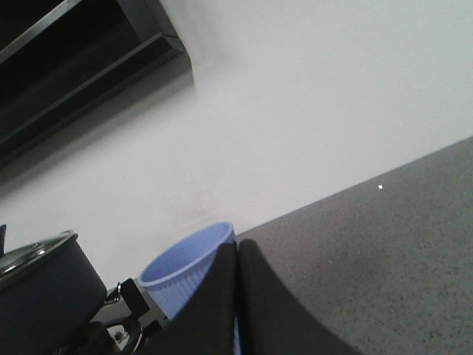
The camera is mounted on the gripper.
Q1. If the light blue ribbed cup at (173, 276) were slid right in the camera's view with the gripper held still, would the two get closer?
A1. Yes.

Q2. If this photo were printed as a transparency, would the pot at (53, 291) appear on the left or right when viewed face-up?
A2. Left.

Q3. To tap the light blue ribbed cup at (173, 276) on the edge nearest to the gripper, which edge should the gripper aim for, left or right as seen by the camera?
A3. Right.

